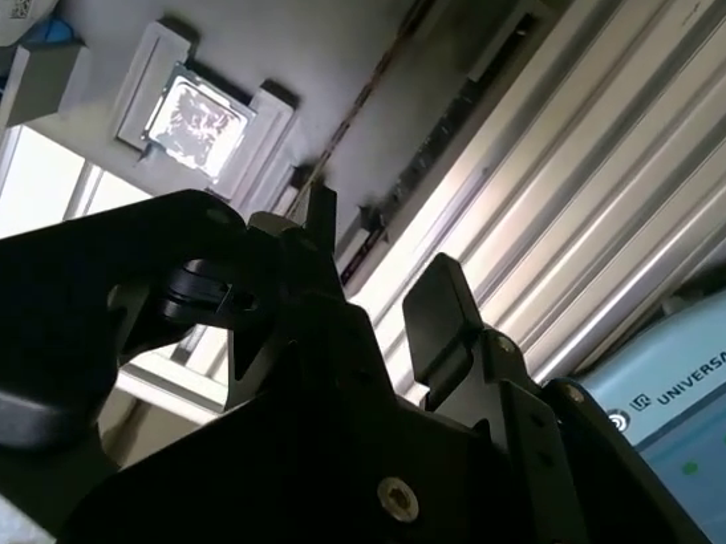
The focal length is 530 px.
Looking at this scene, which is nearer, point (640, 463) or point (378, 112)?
point (640, 463)

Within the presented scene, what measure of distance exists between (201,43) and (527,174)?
156 mm

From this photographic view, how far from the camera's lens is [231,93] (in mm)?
222

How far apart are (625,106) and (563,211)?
0.054 m

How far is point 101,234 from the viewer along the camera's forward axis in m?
0.087

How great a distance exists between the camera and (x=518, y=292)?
27.6 cm

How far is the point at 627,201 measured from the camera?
25.3cm

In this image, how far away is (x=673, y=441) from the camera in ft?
0.938

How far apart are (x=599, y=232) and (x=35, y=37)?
10.31 inches

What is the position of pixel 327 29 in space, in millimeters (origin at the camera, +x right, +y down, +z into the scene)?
(-15, -98, 211)

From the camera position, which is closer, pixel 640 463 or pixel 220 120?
pixel 640 463

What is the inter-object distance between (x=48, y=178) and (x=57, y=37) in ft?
0.232

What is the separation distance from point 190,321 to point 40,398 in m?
0.036

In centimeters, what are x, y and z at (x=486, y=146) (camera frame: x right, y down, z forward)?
(5.7, -5.8, 24.0)

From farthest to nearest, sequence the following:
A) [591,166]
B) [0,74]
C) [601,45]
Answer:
[591,166] > [601,45] > [0,74]

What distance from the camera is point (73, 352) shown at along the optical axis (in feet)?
0.221

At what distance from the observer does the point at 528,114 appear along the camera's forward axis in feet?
0.768

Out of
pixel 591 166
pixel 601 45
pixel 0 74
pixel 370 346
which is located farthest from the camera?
pixel 591 166

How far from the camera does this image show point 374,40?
21.2 centimetres

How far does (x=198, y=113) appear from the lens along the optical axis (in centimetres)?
21.5

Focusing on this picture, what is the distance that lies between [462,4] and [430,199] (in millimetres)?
85

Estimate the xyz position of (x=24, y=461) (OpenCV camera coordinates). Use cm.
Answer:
(-4.0, 2.3, 6.2)

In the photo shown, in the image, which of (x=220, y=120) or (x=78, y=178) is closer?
(x=220, y=120)
